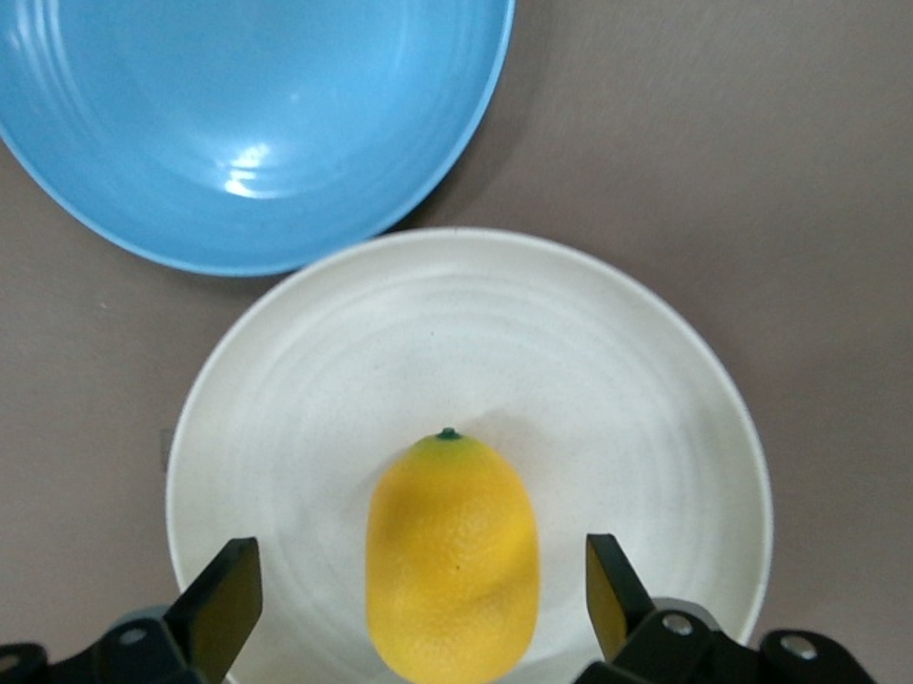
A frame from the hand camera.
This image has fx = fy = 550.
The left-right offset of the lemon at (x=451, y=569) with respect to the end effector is 8 mm right.
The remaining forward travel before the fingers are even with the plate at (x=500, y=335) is 46 mm.
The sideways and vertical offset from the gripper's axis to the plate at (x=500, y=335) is 26 mm right and 58 mm up.
